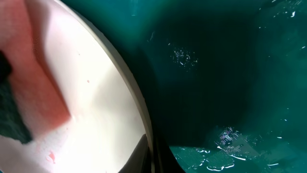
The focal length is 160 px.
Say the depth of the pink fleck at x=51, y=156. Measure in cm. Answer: 14 cm.
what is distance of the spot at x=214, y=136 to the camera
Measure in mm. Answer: 86 mm.
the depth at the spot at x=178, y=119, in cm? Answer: 9 cm.
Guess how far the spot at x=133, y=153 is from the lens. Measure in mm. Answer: 69 mm.
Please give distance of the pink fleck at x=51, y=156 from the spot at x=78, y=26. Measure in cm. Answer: 12 cm.
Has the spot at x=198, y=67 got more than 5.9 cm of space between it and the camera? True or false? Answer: True.
